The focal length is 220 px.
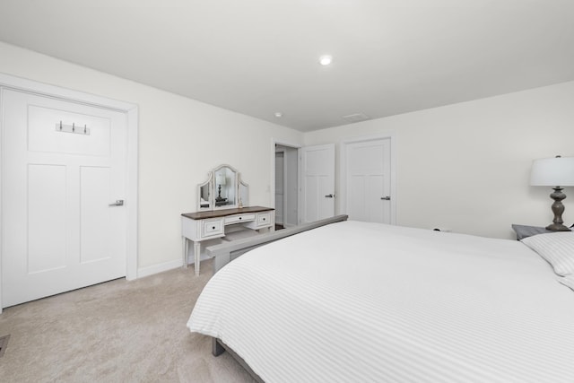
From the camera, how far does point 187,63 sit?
7.00 ft

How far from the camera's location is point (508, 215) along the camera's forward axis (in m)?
2.80

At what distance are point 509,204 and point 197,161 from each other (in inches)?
164

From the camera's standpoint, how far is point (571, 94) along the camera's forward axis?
7.99 feet

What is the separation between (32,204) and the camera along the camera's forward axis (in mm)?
2051

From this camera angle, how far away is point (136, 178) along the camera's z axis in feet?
8.38

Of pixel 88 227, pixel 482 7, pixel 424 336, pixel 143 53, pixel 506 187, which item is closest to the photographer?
pixel 424 336

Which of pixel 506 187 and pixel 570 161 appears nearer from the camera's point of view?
pixel 570 161

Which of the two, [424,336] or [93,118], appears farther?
[93,118]

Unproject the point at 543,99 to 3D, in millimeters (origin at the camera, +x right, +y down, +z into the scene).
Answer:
(2992, -1079, 2572)

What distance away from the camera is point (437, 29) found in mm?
1635

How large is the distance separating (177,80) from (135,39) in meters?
0.71

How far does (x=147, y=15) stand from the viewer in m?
1.54

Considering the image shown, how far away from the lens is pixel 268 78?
7.93ft

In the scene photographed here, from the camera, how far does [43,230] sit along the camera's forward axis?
2.11 m

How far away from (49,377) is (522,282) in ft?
8.45

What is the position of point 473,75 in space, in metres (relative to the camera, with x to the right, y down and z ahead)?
(1.95, -1.22, 2.31)

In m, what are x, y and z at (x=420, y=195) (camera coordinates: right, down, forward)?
(2.10, 0.06, 3.47)

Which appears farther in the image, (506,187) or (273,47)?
(506,187)

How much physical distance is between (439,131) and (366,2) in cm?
257

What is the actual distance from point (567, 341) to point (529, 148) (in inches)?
120

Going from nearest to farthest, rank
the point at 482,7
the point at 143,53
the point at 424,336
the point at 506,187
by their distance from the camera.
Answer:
the point at 424,336 < the point at 482,7 < the point at 143,53 < the point at 506,187

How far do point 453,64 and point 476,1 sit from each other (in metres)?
0.81
